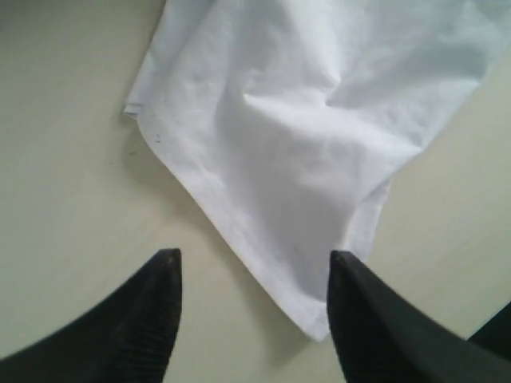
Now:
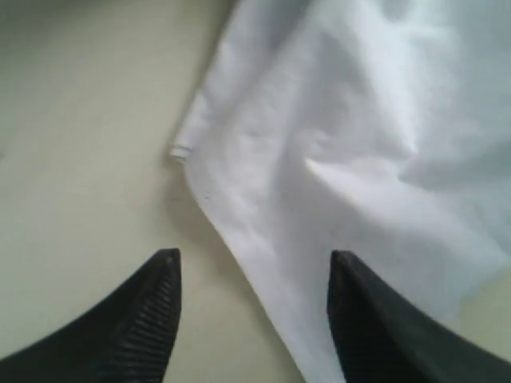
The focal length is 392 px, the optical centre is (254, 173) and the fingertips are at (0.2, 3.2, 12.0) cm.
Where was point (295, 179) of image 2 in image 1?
[236, 115]
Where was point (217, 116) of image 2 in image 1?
[163, 70]
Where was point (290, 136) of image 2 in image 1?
[228, 78]
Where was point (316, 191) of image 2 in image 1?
[255, 122]
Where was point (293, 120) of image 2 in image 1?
[230, 61]
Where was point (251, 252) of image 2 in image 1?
[203, 187]
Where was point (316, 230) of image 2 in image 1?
[259, 157]
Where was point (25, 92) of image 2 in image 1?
out of view
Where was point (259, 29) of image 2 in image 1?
out of view
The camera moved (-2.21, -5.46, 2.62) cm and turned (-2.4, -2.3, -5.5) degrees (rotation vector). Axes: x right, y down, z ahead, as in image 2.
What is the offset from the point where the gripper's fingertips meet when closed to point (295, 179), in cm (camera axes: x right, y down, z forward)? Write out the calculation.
Match in image 1: (236, 115)
Lens distortion: small
Corrected for the turn = (236, 115) rotated by (2.4, 2.3, 5.5) degrees = (258, 97)
Disparity in y = 97 - 179 = -82 px
Pixels from centre = 97 - 173 = -76 px
Depth = (focal length * move down - pixels from centre * move ahead) / disparity = (392 * (-5.46) - (-76) * 2.62) / (-82) = (-2140.32 - (-199.12)) / (-82) = -1941.2 / (-82) = 23.7 cm
Right of the camera = (x - centre x) * depth / focal length = (295 - 254) * 23.7 / 392 = 2.5 cm
Down from the camera = (y - centre y) * depth / focal length = (179 - 173) * 23.7 / 392 = 0.4 cm
Offset = (right, down, depth) - fingertips = (2.5, 0.4, 23.7) - (0.2, 3.2, 12.0) = (2.3, -2.8, 11.7) cm
Between the fingers? no
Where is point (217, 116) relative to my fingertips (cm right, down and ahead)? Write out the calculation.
Match in image 1: (163, 70)
Lens distortion: small
Corrected for the turn = (163, 70) rotated by (2.4, 2.3, 5.5) degrees = (189, 46)
Disparity in y = 46 - 116 = -70 px
Pixels from centre = 46 - 173 = -127 px
Depth = (focal length * move down - pixels from centre * move ahead) / disparity = (392 * (-5.46) - (-127) * 2.62) / (-70) = (-2140.32 - (-332.74)) / (-70) = -1807.58 / (-70) = 25.8 cm
Right of the camera = (x - centre x) * depth / focal length = (217 - 254) * 25.8 / 392 = -2.4 cm
Down from the camera = (y - centre y) * depth / focal length = (116 - 173) * 25.8 / 392 = -3.8 cm
Offset = (right, down, depth) - fingertips = (-2.4, -3.8, 25.8) - (0.2, 3.2, 12.0) = (-2.6, -7.0, 13.8) cm
Between the fingers? no
